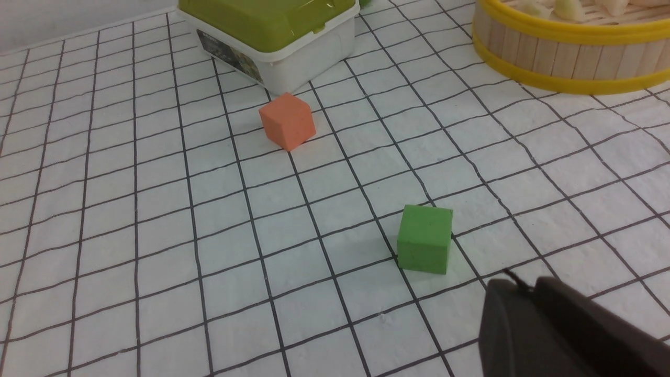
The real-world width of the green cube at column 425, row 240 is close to 0.036 metres.
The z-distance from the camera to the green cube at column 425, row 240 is 0.322 metres.
